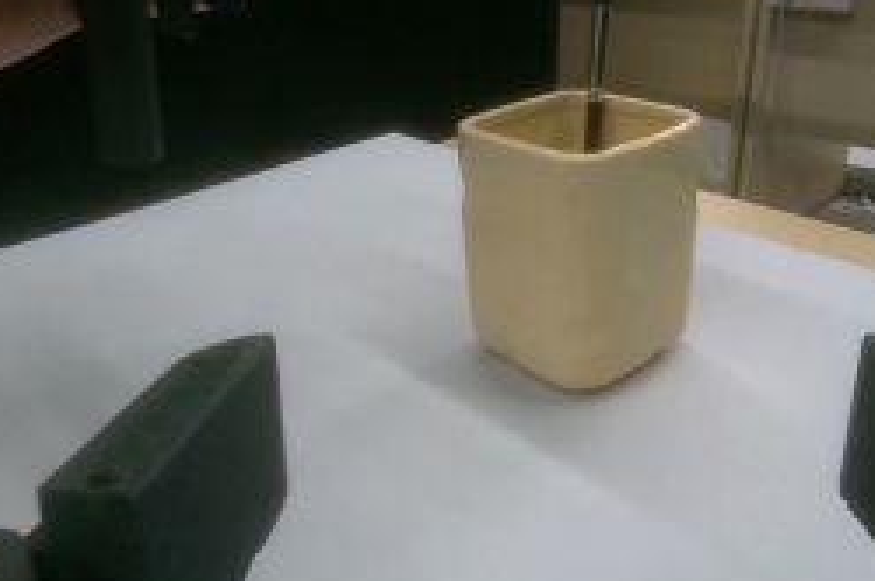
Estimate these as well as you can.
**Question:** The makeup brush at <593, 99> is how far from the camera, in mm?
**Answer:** 356 mm

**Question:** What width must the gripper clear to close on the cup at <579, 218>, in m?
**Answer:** 0.096 m

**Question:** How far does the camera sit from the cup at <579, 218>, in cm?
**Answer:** 28.9 cm

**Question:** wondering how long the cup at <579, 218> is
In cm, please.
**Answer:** 14.1 cm

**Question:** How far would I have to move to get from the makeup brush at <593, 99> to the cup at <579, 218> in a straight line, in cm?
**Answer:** 9.5 cm

